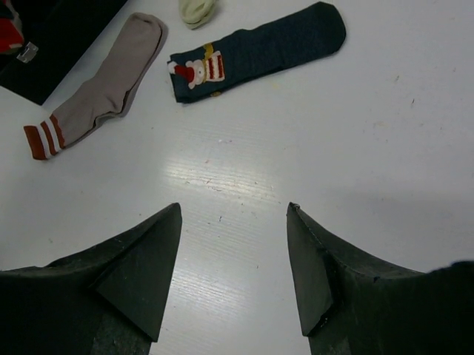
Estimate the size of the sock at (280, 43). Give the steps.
Actual size: about 24.2 cm
Edge pixels: (172, 82), (342, 22)
Size in pixels = sqrt((342 - 172)^2 + (82 - 22)^2) = 180 px
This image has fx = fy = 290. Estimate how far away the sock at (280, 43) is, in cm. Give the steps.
Distance from the camera = focal length * actual size / size in pixels = 290 * 24.2 / 180 = 39.0 cm
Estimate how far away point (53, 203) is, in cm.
43.9
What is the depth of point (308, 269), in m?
0.10
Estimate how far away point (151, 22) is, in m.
0.45
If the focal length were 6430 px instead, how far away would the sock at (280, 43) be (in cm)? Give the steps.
Distance from the camera = focal length * actual size / size in pixels = 6430 * 24.2 / 180 = 864.5 cm
